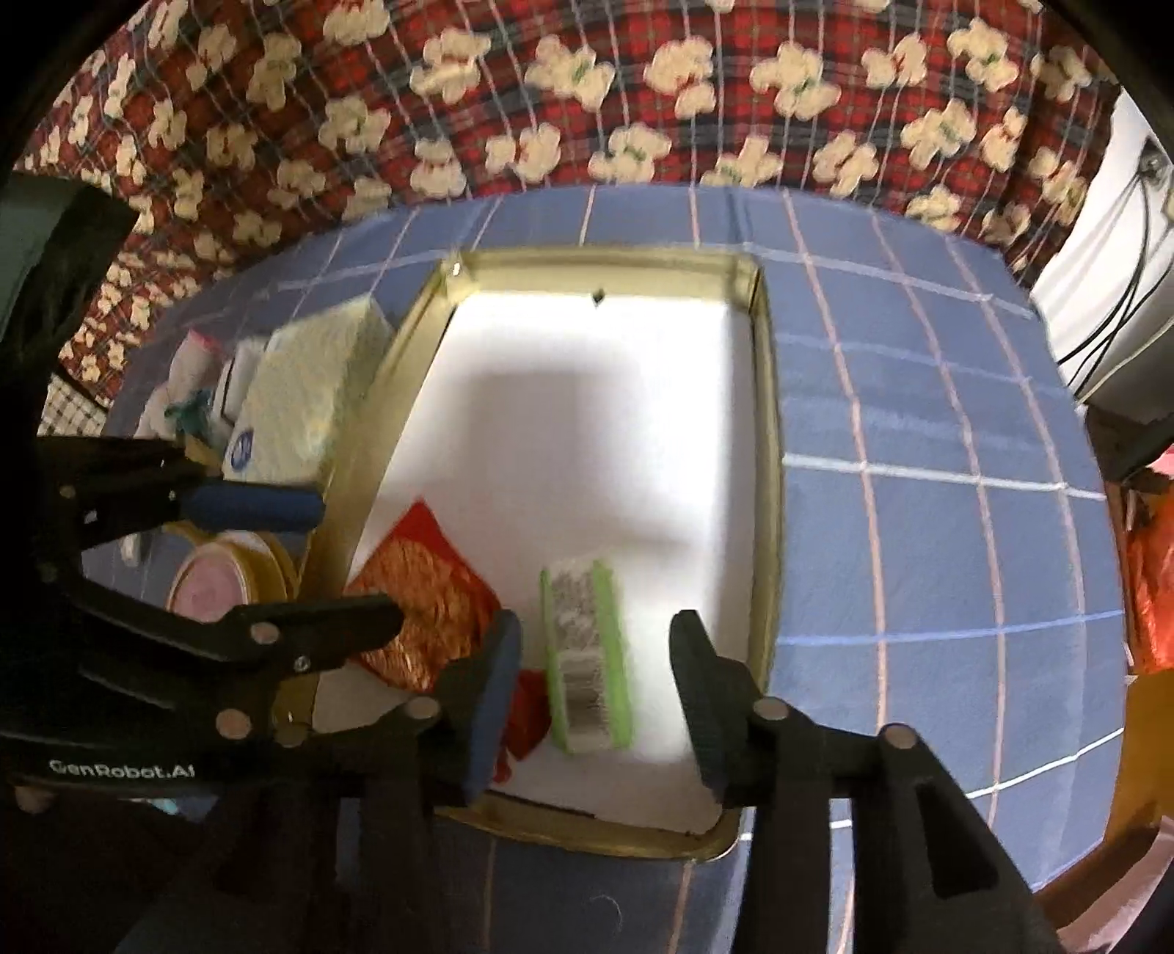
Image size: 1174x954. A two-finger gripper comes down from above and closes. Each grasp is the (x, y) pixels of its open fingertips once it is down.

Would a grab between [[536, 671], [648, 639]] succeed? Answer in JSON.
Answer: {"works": true}

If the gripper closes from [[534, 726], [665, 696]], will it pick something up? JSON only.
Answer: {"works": true}

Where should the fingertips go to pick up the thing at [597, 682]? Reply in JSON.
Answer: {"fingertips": [[531, 665], [653, 650]]}

